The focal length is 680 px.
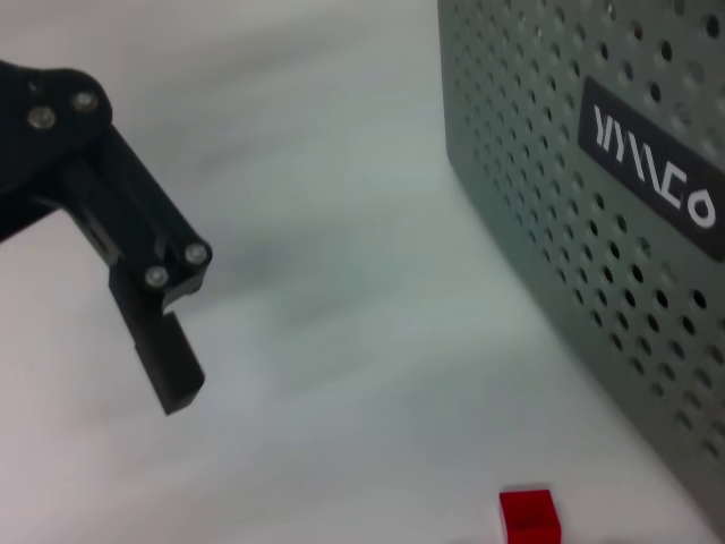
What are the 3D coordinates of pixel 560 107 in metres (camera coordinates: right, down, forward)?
(0.055, -0.048, 0.198)

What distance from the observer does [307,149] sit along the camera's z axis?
0.35 m

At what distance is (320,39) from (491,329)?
9.74 inches

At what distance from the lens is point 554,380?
0.806 ft

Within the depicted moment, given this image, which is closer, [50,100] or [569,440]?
[50,100]

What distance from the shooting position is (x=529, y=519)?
20.4cm

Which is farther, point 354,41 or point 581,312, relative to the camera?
point 354,41

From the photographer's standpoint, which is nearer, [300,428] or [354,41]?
[300,428]

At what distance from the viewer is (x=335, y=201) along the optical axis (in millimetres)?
325

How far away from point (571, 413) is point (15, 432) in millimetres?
203

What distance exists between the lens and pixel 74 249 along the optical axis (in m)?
0.32

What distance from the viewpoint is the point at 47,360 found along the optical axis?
280mm

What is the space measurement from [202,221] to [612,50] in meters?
0.21

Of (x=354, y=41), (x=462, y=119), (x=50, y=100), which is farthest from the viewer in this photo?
(x=354, y=41)

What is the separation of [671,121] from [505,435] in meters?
0.12

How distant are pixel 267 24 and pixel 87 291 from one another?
23.1 cm

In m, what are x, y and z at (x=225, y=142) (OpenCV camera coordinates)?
(-0.077, -0.071, 0.367)

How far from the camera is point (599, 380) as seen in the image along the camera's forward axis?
23.3 centimetres

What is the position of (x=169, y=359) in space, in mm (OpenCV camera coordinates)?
(-47, 20, 163)

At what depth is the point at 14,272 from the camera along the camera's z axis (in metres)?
0.32

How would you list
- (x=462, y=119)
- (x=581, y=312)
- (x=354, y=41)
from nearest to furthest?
(x=581, y=312) < (x=462, y=119) < (x=354, y=41)

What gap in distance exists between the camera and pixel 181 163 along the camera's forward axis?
1.177 ft

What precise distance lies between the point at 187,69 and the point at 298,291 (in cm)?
20.4
